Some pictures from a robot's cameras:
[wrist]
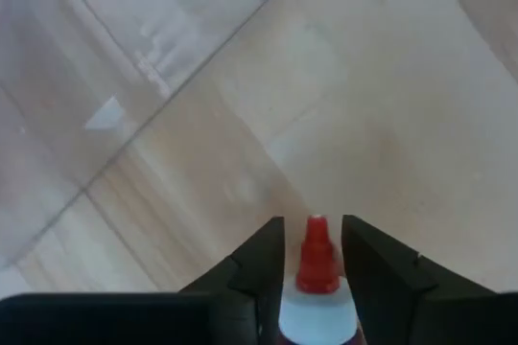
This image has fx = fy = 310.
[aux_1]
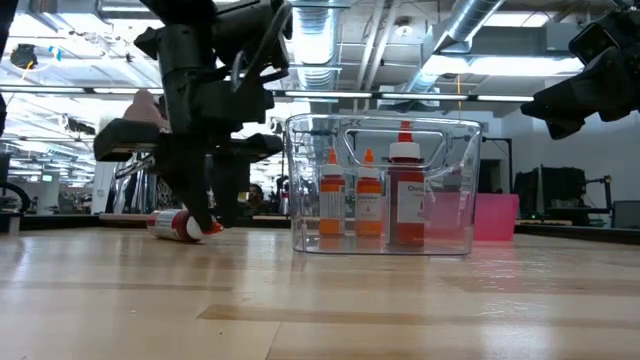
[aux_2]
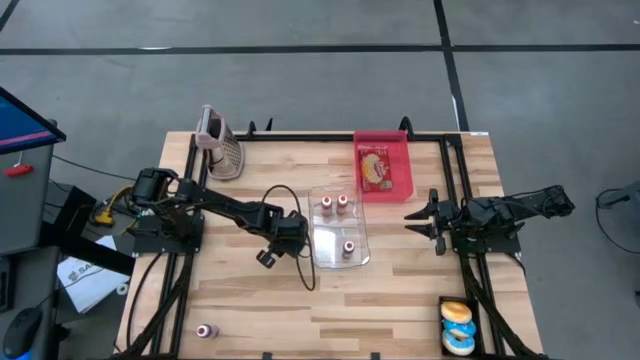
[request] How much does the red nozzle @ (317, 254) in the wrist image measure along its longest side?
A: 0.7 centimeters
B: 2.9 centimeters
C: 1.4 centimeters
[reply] B: 2.9 centimeters
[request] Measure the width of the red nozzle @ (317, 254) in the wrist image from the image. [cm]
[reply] 1.3 centimeters.
